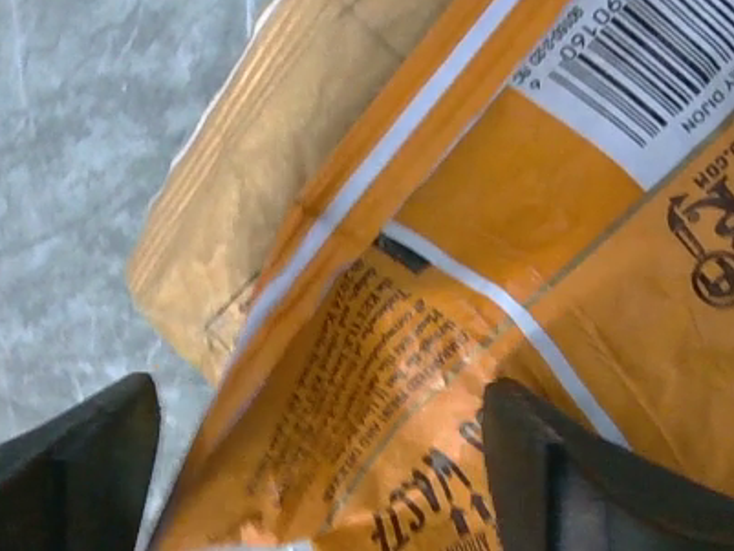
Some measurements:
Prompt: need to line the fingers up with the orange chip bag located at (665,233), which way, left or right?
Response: right

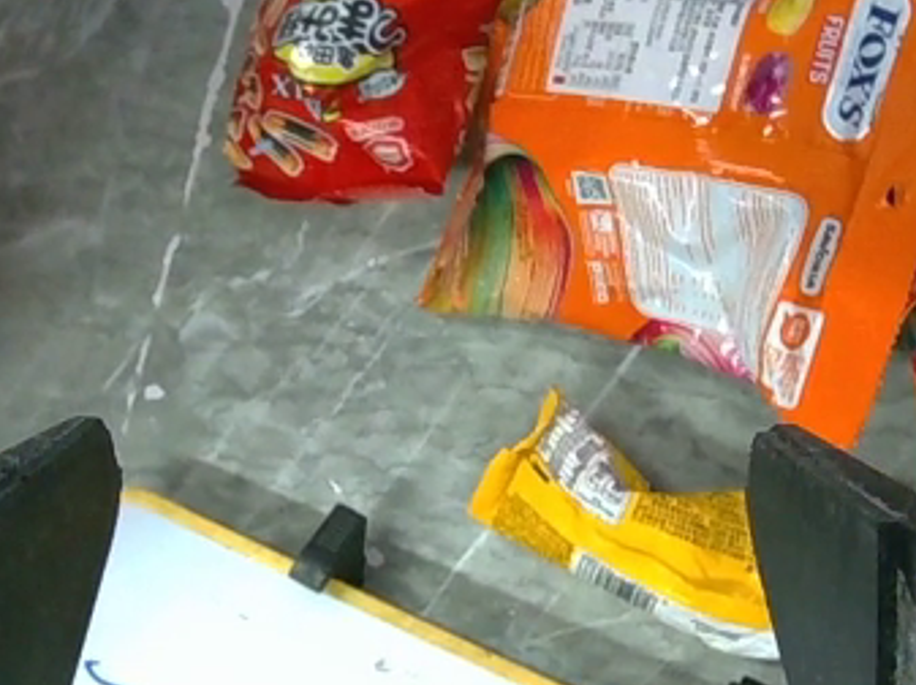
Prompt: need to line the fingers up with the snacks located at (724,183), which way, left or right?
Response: right

